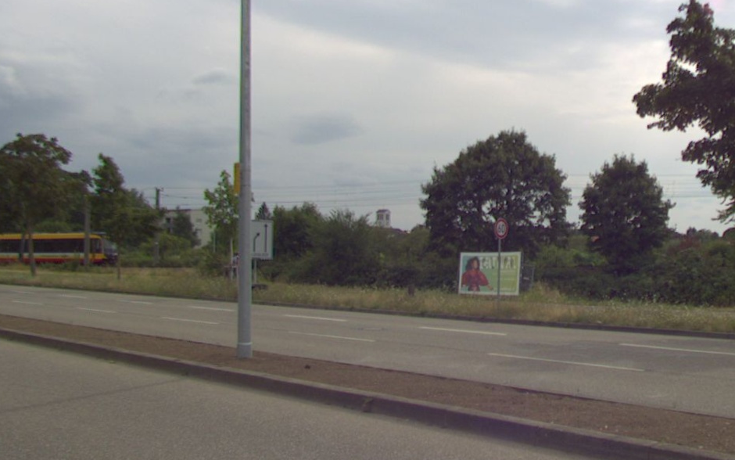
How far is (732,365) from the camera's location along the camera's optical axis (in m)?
12.1

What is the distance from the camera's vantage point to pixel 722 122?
62.7ft

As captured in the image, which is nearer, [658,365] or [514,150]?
[658,365]

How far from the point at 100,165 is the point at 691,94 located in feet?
116

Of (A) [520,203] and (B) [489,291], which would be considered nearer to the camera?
(B) [489,291]

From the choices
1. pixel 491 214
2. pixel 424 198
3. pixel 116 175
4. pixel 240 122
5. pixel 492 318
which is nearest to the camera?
pixel 240 122

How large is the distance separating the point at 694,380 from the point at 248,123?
6.85 metres

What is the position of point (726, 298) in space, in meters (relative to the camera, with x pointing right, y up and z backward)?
(22.12, -4.08, -45.21)

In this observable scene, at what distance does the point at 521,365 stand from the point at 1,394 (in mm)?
6924

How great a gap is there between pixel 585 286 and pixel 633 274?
12.7 ft

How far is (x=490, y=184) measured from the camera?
169 feet

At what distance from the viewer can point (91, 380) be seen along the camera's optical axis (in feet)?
36.0

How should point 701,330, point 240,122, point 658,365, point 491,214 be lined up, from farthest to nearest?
point 491,214 > point 701,330 > point 658,365 > point 240,122

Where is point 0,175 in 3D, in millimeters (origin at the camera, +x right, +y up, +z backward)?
(-26976, 3904, -64580)

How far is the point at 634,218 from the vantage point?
51.6 metres

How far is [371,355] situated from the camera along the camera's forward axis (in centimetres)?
1376

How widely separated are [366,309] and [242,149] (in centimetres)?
1770

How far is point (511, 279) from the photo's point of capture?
3112 cm

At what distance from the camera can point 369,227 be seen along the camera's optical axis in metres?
57.1

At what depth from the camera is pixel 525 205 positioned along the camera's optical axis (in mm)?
54509

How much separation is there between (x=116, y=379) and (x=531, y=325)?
13601 millimetres

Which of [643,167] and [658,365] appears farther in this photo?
[643,167]

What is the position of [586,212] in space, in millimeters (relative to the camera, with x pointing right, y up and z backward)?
(15647, 1261, -53970)
